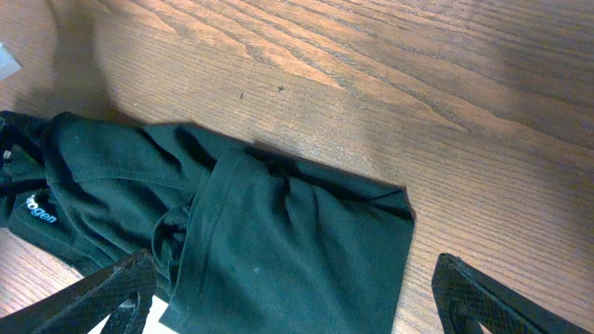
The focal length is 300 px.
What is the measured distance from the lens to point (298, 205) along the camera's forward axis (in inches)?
9.66

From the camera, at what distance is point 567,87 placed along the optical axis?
0.758ft

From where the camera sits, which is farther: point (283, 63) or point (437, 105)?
point (283, 63)

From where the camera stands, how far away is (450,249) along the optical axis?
23.9cm

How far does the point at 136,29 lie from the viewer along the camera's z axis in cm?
31.4

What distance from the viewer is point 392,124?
256mm

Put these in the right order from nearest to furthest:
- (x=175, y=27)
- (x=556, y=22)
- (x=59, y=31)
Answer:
(x=556, y=22) → (x=175, y=27) → (x=59, y=31)

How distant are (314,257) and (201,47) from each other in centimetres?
22.5

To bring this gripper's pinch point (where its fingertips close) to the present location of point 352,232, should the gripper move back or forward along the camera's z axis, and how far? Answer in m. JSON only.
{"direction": "forward", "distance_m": 0.146}

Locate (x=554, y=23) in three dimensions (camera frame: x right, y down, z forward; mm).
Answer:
(206, -113, 237)

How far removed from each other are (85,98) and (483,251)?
406 millimetres

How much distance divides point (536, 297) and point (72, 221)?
38.2 cm

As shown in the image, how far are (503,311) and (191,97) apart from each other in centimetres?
29.0

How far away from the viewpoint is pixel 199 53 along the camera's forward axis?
11.69 inches

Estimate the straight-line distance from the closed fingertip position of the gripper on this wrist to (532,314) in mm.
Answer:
60

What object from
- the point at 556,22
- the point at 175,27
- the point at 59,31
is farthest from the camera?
the point at 59,31

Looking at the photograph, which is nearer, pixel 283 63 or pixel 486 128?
pixel 486 128

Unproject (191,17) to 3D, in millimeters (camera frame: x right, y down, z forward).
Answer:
(-104, -150, 302)

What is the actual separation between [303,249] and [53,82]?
1.082ft

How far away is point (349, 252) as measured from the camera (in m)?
0.239

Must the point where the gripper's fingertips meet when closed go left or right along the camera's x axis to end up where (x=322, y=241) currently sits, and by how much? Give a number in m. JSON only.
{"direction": "right", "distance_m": 0.023}

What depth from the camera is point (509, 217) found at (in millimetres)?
233

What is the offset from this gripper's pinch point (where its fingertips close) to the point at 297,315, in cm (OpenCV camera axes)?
(0.3, 8.7, 14.9)

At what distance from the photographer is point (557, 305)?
8.72 inches

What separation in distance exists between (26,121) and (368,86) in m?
0.328

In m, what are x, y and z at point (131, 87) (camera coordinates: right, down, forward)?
(-0.169, -0.081, 0.309)

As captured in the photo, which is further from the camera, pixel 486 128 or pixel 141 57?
pixel 141 57
